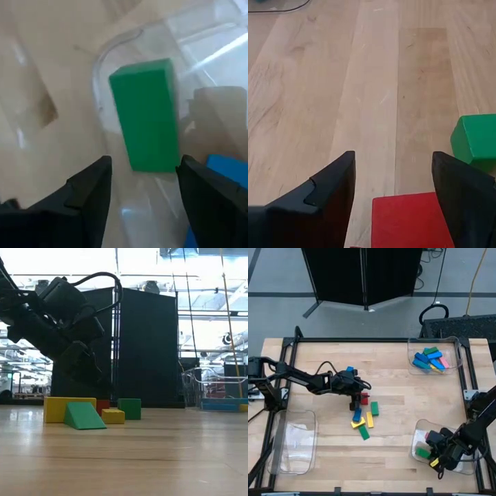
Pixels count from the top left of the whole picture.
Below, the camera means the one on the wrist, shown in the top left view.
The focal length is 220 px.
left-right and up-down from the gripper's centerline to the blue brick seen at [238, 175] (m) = 0.05 to the right; 0.01 down
